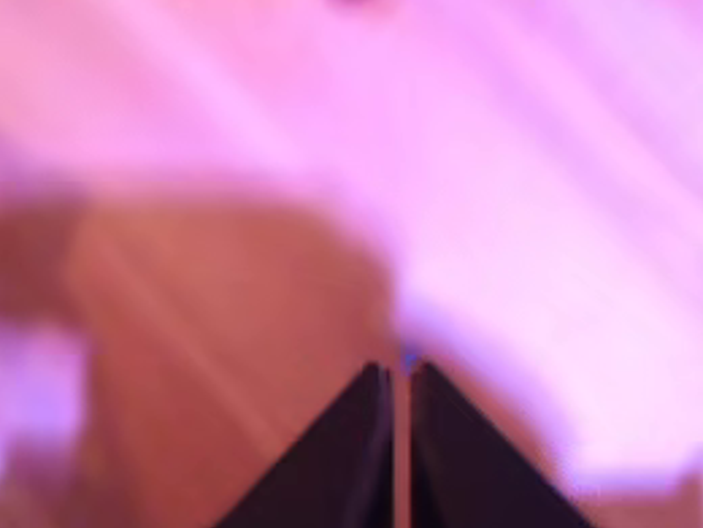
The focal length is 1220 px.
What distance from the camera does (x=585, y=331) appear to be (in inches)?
11.09

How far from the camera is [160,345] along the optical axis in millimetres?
279

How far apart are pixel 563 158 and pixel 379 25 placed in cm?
5.4

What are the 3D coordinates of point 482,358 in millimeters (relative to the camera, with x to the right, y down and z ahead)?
(30, 21, 280)

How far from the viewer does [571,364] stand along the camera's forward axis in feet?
0.921

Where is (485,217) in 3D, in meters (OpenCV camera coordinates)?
(0.031, -0.011, 0.285)

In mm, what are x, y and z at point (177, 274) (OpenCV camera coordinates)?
(-40, 2, 281)

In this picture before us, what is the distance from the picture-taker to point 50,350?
0.913 ft

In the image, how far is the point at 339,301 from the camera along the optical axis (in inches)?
11.08

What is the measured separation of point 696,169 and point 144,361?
136 mm

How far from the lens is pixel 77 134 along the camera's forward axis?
285 mm

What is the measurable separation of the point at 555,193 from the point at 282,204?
64 mm

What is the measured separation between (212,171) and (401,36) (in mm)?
56

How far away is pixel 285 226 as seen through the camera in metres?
0.284

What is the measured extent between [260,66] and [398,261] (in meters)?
0.057

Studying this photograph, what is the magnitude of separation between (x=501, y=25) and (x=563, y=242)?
0.180ft

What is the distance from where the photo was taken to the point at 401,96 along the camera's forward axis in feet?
0.947

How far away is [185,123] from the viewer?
0.286 metres
